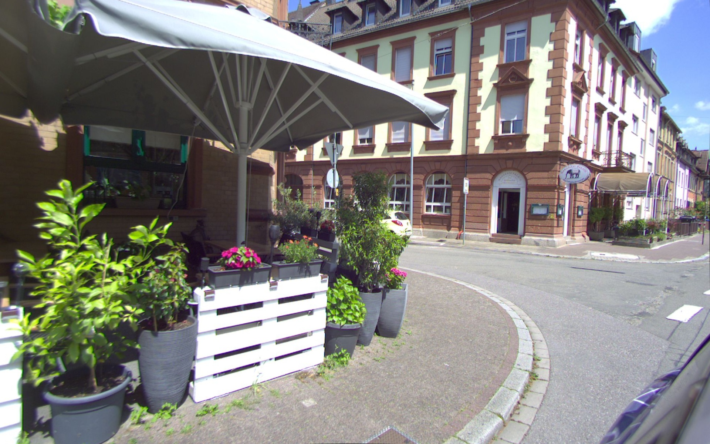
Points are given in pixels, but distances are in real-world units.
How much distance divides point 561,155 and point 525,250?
15.4 feet

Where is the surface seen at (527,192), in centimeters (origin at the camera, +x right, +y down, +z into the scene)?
(843, -115, 1744)

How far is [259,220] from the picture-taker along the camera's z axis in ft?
22.5

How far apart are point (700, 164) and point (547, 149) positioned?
55.1m

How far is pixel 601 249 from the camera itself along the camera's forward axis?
1538cm

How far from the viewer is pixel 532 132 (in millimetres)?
17039

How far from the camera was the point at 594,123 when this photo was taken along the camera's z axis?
19.8 meters

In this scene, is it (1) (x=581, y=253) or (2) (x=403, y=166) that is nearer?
(1) (x=581, y=253)

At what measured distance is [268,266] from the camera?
6411mm

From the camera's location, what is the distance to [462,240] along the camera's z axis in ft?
58.9

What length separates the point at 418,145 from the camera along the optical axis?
20.2 meters

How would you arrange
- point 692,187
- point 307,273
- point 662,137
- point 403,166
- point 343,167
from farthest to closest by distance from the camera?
1. point 692,187
2. point 662,137
3. point 343,167
4. point 403,166
5. point 307,273

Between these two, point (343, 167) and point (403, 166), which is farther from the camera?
point (343, 167)

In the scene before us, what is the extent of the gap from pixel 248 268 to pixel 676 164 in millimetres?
50538

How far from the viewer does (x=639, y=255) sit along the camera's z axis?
14.1m

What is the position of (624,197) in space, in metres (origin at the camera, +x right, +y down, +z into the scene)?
(18.79, -1.35, 25.13)

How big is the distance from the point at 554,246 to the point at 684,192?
136 feet

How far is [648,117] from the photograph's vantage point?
2995 centimetres

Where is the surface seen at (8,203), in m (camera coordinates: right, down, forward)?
(-4.23, -0.17, 4.54)

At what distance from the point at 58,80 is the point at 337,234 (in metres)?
2.68

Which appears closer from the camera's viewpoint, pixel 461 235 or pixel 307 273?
pixel 307 273

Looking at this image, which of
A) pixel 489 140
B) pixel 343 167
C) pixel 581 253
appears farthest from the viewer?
pixel 343 167

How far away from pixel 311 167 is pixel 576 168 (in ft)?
48.5
